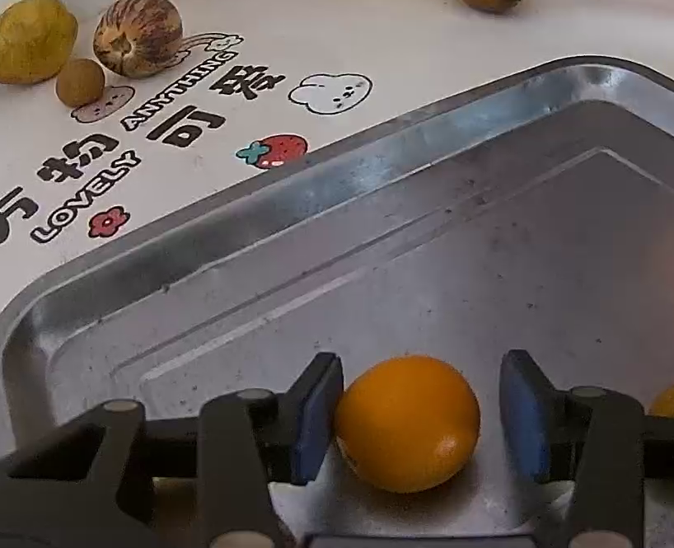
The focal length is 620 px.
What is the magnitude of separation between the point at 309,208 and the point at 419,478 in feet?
0.402

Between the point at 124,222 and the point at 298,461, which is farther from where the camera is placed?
the point at 124,222

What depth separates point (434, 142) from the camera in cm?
24.3

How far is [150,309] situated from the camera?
0.209 meters

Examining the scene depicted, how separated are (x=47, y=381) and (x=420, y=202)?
0.151 m

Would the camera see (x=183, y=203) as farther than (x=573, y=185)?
Yes

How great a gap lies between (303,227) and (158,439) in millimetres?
138

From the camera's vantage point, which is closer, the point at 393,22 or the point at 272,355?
the point at 272,355

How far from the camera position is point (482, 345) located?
0.181m

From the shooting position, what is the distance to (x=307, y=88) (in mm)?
304

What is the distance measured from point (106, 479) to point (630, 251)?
0.596 feet

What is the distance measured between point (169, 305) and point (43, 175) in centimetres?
12.8

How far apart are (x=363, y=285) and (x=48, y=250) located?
5.38 inches

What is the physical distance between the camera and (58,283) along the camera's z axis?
20.3 cm

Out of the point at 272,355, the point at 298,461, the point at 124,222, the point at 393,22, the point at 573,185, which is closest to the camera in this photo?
the point at 298,461

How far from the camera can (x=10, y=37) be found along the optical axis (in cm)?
32.2

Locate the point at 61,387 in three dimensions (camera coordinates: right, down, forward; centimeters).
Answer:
(-9.4, 3.9, 19.0)

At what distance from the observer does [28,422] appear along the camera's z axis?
173 mm

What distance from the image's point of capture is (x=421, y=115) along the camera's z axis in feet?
0.798

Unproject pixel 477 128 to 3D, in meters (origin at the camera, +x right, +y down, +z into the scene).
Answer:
(0.059, -0.061, 0.248)

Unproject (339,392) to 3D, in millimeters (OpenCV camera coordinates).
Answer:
(0, 29, 148)

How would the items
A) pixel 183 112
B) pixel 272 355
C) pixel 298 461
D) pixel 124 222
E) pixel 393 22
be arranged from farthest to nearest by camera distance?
1. pixel 393 22
2. pixel 183 112
3. pixel 124 222
4. pixel 272 355
5. pixel 298 461

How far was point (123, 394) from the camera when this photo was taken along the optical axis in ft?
0.610
